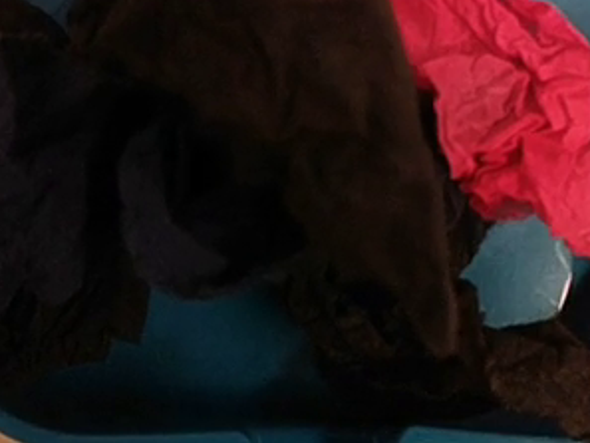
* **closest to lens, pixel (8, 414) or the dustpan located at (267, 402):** Pixel (8, 414)
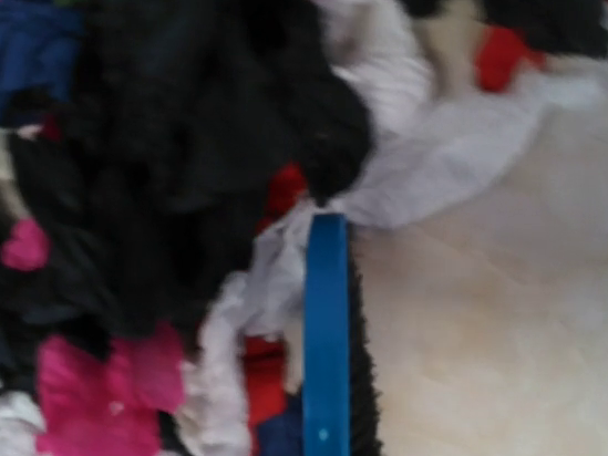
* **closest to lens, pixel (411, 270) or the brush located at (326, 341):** The brush located at (326, 341)
